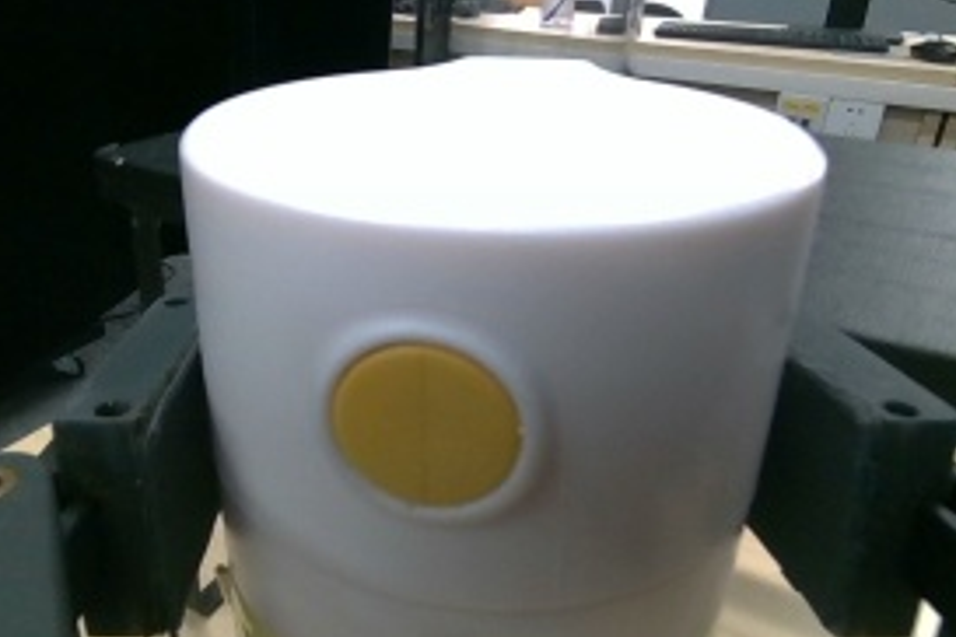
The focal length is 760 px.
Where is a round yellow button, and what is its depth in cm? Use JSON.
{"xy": [425, 425], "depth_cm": 4.8}
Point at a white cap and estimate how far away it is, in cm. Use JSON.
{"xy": [502, 267], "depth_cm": 4.4}
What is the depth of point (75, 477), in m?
0.066
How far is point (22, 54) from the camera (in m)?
1.235
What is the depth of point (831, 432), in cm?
6.7
